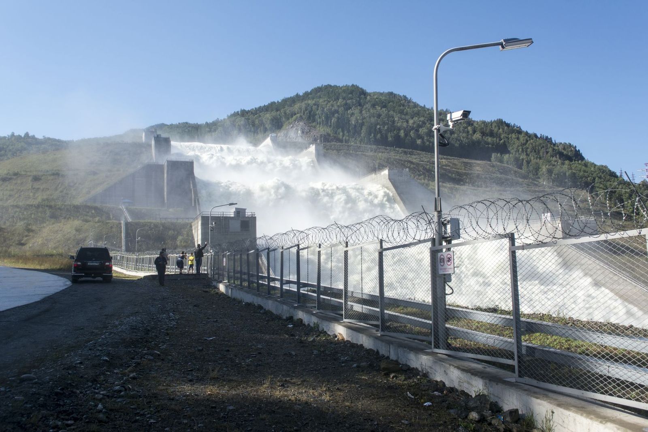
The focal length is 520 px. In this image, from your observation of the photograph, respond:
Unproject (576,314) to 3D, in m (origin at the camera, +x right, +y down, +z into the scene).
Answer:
(7.59, 2.96, 15.51)

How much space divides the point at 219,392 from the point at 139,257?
36573 mm

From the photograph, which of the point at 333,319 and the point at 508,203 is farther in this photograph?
the point at 333,319

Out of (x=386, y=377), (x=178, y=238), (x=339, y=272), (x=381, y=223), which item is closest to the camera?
(x=386, y=377)

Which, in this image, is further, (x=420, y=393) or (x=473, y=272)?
(x=473, y=272)

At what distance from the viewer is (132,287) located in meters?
22.9

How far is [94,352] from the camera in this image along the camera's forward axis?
25.6ft

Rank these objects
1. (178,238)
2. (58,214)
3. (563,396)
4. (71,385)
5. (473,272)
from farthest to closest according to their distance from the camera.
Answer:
(58,214)
(178,238)
(473,272)
(71,385)
(563,396)

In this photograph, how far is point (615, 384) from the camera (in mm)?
4539

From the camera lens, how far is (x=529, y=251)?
22.4 m

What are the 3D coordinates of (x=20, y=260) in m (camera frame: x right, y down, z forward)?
(-26.38, 3.85, 44.72)

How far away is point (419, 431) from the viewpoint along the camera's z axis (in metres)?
4.96

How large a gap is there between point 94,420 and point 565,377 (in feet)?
16.7

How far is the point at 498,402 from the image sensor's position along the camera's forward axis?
531 cm

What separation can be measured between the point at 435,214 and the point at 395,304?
6.38 ft

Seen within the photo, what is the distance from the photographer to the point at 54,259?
144 feet

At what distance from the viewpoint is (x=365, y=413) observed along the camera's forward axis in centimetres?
551

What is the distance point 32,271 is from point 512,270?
36.8 m

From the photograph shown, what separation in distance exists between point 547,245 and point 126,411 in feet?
14.7

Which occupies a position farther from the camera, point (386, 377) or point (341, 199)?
point (341, 199)

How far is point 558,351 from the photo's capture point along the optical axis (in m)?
5.29

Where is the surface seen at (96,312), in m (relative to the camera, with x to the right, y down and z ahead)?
(-5.86, 2.48, 13.29)

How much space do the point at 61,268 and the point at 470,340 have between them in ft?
131
